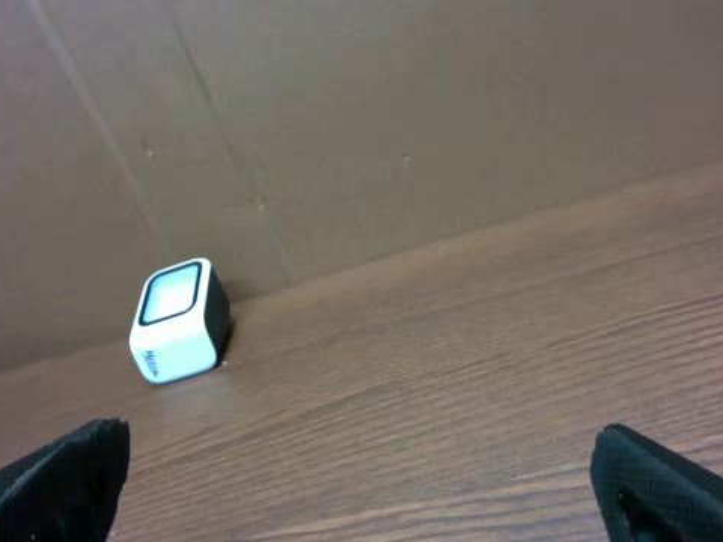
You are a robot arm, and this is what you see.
**How far is it from pixel <652, 411> over to pixel <207, 214> in meters?**
0.519 m.

**Is pixel <689, 73> at less than 0.23 m from the camera? (yes/no)**
No.

**which is deeper pixel <332, 334> or pixel <207, 214>**
Pixel <207, 214>.

**Measure the straight-line distance from pixel <576, 172> to pixel <207, 330>. Answer in meters.**
0.462 m.

**Tell me how far into the scene pixel <576, 172> sits, measured from the camera. Answer in meters.**
0.585 m.

**Looking from the camera, how much further away is pixel <207, 330> than pixel <652, 411> in meters?**
0.211 m.

**depth from camera for pixel <302, 140>
Answer in meters.**
0.577 m.

**distance from pixel <332, 334> to pixel <302, 140> in meters?**
0.234 m.

